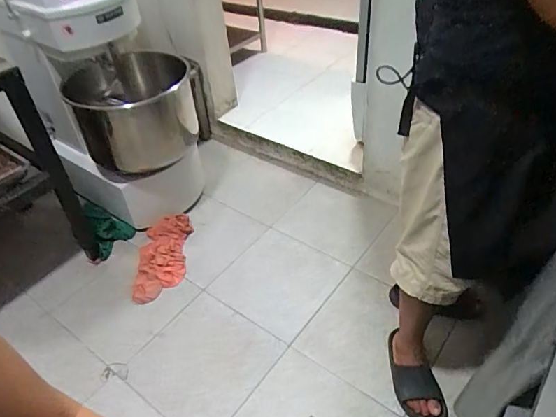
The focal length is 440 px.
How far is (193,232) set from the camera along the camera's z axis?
1.863 metres

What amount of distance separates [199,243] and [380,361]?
0.902m

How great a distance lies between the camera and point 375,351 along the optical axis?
1.390 meters

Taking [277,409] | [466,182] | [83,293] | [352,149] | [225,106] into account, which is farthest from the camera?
[225,106]

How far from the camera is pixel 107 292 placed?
1.663 metres

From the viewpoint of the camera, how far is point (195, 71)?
78.26 inches

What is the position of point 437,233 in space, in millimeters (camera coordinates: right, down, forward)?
(351, 55, 969)

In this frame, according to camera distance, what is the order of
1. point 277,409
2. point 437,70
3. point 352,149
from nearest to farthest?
point 437,70
point 277,409
point 352,149

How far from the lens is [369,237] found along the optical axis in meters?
1.813

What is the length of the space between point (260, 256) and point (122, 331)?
22.27 inches

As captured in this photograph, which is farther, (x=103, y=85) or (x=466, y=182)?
(x=103, y=85)

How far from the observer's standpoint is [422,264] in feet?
3.395

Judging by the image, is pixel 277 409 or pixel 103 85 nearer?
pixel 277 409

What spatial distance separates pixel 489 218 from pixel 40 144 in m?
1.481

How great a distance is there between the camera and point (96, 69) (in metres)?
1.703

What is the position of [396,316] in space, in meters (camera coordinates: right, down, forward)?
(0.387, 0.351, 1.432)

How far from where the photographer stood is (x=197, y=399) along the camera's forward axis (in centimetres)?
134.8

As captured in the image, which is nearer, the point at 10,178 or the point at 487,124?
the point at 487,124

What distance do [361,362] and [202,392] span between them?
0.503 meters

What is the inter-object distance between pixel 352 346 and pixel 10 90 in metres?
1.380

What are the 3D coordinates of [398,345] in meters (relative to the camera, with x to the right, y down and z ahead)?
(0.370, 0.423, 1.355)

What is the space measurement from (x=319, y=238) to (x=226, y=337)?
63.1 centimetres

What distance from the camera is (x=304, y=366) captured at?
1.391 meters
